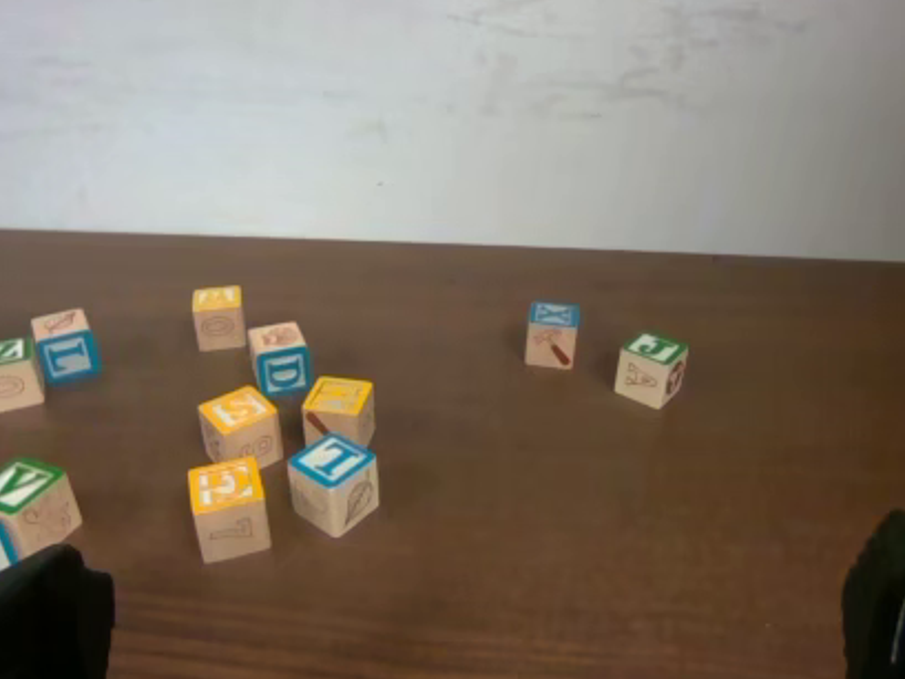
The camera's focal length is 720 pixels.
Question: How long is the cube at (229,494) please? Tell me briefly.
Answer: Probably 4.2 centimetres.

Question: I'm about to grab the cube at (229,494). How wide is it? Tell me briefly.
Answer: It's about 3.0 centimetres across.

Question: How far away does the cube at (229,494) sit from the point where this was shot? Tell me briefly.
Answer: I'd say 31.0 centimetres.

